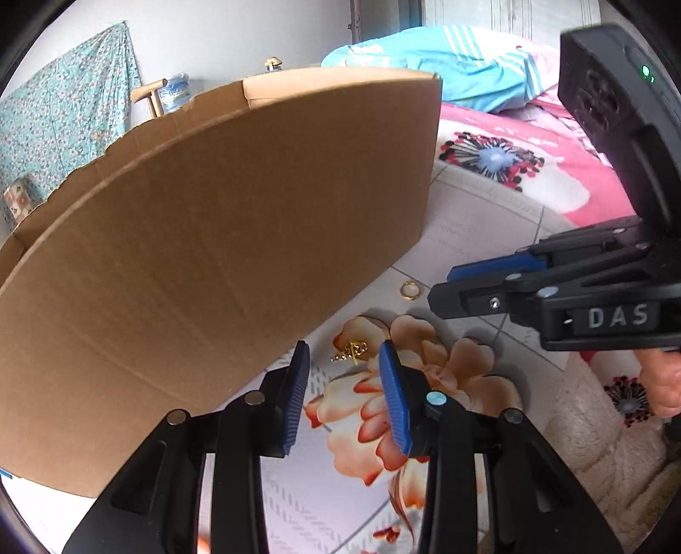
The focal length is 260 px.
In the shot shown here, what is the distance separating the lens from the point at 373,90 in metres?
0.069

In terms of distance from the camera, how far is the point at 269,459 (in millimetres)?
97

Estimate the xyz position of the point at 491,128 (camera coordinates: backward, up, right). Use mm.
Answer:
(-299, 243, 231)

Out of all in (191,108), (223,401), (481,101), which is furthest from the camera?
(481,101)

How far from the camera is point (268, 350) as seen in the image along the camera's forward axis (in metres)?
0.116

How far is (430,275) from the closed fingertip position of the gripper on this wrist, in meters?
0.076

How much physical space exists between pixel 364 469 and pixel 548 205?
26.4 cm

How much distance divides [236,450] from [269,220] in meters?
0.065

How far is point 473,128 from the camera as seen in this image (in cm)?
26.4

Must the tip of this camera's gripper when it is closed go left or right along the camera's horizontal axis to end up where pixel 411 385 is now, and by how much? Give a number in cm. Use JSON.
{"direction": "right", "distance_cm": 2.5}

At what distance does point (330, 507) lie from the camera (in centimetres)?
8.2

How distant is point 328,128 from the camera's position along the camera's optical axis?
0.068m

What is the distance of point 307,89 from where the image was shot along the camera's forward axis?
15.2 centimetres

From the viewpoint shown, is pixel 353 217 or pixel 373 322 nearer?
pixel 353 217

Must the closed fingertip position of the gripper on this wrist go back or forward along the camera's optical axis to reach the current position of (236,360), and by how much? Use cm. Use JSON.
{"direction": "back", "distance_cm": 2.9}

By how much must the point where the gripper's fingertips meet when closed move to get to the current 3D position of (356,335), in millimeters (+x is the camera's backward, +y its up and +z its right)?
(-6, 9, 9)

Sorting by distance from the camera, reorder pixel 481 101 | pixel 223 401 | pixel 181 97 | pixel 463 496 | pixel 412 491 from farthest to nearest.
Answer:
pixel 181 97 > pixel 481 101 > pixel 223 401 > pixel 412 491 > pixel 463 496

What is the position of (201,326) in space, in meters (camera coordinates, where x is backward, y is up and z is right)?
(-0.077, -0.013, -0.046)

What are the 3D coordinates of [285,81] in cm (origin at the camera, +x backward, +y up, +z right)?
(-15.9, 16.5, -4.5)

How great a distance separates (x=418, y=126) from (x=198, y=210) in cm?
9.8

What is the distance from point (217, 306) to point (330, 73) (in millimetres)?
158

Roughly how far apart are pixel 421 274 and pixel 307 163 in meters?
0.111

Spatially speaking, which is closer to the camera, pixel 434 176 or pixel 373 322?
pixel 373 322

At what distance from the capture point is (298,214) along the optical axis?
82mm

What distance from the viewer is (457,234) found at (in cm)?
17.3

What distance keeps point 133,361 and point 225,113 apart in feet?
0.830

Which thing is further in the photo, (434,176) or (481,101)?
(481,101)
